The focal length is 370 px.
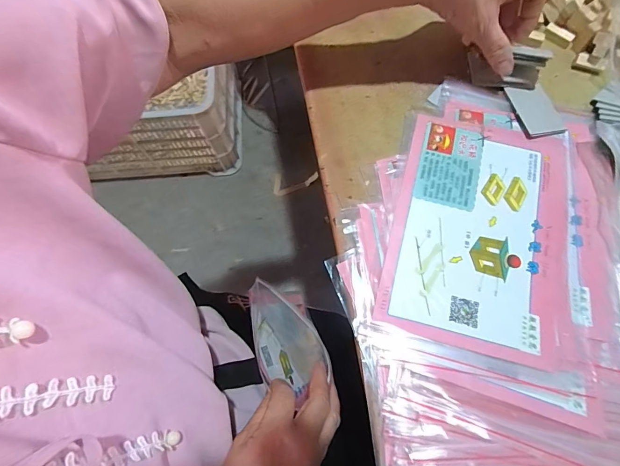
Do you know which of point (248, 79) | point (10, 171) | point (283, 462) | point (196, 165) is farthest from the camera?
point (248, 79)

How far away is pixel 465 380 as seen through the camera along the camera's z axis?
0.886 feet

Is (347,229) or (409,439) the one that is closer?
(409,439)

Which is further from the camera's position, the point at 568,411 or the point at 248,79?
the point at 248,79

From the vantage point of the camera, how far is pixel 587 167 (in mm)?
341

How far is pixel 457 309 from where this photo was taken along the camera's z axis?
294 mm

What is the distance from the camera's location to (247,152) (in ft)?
4.096

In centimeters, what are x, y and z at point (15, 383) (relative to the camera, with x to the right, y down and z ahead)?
(-15.8, 8.1, 20.2)

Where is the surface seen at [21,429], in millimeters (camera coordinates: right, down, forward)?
(-152, 103, 197)

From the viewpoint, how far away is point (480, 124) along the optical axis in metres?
0.362

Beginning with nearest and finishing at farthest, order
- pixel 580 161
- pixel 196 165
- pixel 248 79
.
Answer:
pixel 580 161 → pixel 196 165 → pixel 248 79

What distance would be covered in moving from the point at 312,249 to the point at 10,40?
0.941 m

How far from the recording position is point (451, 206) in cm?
33.0

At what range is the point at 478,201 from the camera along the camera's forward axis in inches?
13.03

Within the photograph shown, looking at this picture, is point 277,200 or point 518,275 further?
point 277,200

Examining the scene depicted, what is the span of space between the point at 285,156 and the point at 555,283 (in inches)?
39.86

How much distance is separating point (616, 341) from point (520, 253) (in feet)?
0.315

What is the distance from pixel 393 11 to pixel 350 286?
0.310 meters

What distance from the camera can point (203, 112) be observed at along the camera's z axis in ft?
3.063

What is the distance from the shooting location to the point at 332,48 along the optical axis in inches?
15.91

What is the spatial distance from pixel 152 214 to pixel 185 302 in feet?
2.990

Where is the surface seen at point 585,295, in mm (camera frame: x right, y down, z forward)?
(230, 52, 297)

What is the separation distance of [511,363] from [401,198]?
163mm
